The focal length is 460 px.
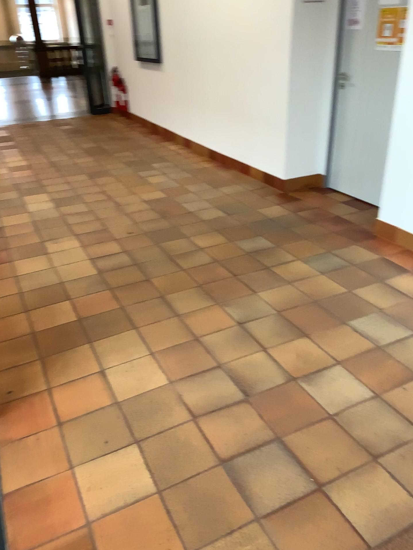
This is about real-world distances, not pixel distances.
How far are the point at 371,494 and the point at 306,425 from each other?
1.16 feet

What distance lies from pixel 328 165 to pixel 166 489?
3415 millimetres

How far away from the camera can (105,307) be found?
2701 mm

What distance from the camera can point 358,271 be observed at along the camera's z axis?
3.00 meters

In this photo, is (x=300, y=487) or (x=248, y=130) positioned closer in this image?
(x=300, y=487)

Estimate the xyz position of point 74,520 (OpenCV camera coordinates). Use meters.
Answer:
(-0.44, 0.82, 1.54)

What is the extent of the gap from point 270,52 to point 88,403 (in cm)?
329

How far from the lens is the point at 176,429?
187cm

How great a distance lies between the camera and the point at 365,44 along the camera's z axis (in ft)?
11.6

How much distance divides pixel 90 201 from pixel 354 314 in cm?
278

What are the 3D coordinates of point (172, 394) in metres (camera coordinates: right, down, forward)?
(-0.15, 0.53, 2.05)

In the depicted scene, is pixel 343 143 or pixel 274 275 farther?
pixel 343 143

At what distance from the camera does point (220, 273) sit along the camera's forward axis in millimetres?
3029

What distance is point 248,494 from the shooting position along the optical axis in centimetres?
160

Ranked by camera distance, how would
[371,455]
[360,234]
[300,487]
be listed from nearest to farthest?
[300,487] < [371,455] < [360,234]

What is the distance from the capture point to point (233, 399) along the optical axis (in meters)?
2.01

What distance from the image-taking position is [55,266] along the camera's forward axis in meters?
3.19

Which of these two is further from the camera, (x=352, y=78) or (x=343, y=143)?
(x=343, y=143)

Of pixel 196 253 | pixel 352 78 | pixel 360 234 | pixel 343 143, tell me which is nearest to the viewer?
pixel 196 253

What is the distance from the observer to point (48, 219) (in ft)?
13.1

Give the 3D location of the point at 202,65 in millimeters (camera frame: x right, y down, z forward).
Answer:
(-41, -2250, 4919)

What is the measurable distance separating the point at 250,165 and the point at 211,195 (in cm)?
59

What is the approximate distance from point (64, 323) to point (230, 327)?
3.06 ft
